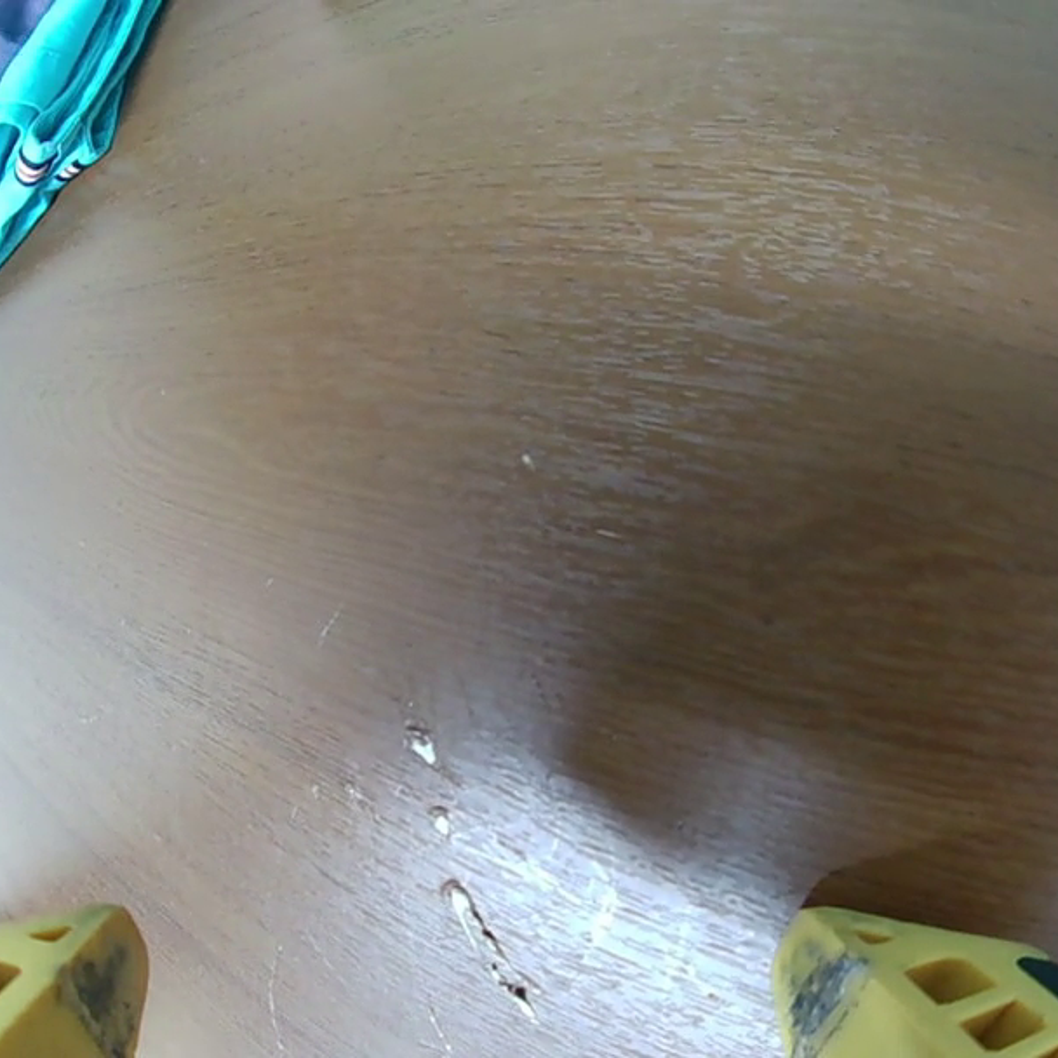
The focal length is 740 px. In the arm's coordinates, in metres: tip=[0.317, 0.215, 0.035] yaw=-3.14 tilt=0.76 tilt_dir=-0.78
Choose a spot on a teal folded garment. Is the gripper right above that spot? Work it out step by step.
Teal folded garment: pixel (58, 108)
Spot straight below the gripper: (585, 885)
Offset right in the picture: about -0.179 m
Offset up in the picture: about 0.224 m
Picture right, in the arm's axes = (cos(yaw), sin(yaw)) = (cos(-3.14), sin(-3.14)) = (-1.000, -0.002)
Picture up, in the arm's axes = (-sin(yaw), cos(yaw)) = (0.002, -1.000)
Move = offset right * picture right + offset up * picture up = -0.179 * (-1.000, -0.002) + 0.224 * (0.002, -1.000) = (0.179, -0.224) m
New position = tip + move = (0.317, 0.215) + (0.179, -0.224) = (0.496, -0.009) m
Distance to move = sqrt(0.179^2 + (-0.224)^2) = 0.287 m
Lined up (within 0.02 m)? 0.287 >= 0.02, so no
